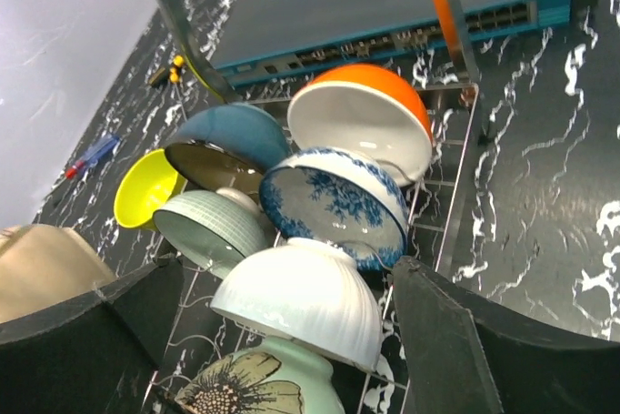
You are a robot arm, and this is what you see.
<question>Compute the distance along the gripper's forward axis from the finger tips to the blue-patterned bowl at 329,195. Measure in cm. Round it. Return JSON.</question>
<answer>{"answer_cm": 15}</answer>
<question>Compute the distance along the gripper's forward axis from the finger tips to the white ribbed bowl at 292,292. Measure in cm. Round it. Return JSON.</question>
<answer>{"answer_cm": 3}</answer>
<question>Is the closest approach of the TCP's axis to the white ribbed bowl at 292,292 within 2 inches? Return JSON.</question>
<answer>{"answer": false}</answer>
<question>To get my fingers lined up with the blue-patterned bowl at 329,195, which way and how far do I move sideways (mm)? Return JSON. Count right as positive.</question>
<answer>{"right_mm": 30}</answer>
